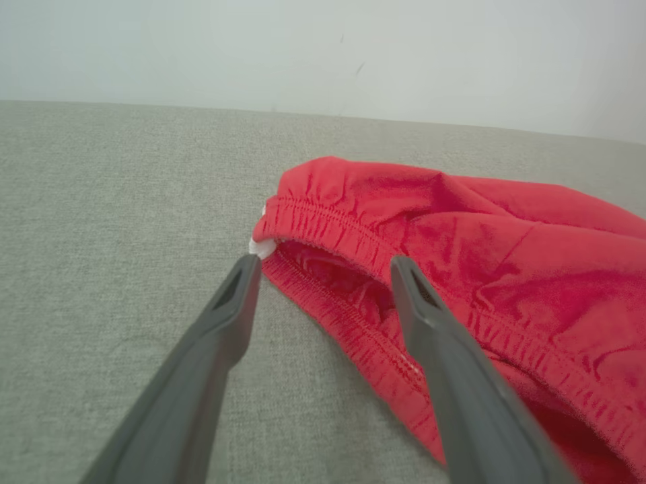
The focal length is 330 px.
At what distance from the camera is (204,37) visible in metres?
0.41

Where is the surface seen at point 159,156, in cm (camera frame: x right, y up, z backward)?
(-11.4, 6.0, -22.5)

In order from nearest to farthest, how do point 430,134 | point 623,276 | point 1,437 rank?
point 1,437, point 623,276, point 430,134

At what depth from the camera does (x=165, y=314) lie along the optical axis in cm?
14.1

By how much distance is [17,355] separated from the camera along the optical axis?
0.12 metres

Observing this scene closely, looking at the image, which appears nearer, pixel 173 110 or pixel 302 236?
pixel 302 236

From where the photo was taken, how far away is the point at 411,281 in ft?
0.30

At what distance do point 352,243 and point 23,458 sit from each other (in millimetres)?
140

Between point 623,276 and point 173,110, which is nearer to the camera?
point 623,276

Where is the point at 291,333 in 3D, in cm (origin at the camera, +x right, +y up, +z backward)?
(-1.4, -4.2, -14.5)

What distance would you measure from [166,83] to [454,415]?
0.51 metres

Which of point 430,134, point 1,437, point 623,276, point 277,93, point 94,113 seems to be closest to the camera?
point 1,437

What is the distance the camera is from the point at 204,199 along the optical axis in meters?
0.20

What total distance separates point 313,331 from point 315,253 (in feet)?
0.12

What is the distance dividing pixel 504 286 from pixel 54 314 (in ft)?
0.64

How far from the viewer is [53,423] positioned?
10.6cm

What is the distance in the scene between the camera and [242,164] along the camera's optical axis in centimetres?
23.3

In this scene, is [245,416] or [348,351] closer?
[245,416]

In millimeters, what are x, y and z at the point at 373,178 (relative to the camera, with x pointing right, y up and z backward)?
(23, 29, -150)

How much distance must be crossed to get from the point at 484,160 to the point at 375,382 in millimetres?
254

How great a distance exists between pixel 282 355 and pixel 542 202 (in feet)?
0.50

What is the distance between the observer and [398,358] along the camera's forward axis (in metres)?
0.13

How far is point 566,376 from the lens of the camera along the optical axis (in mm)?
117
